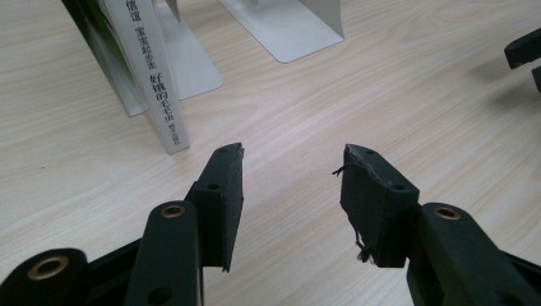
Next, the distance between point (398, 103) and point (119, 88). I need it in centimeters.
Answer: Approximately 24.2 centimetres
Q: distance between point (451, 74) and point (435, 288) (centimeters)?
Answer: Approximately 29.2 centimetres
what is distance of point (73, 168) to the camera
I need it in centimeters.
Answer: Approximately 18.9 centimetres
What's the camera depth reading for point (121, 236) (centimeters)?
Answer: Approximately 16.9 centimetres
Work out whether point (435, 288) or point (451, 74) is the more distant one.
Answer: Point (451, 74)
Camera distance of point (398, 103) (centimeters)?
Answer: Approximately 25.7 centimetres
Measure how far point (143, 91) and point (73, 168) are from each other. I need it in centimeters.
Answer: Approximately 8.9 centimetres
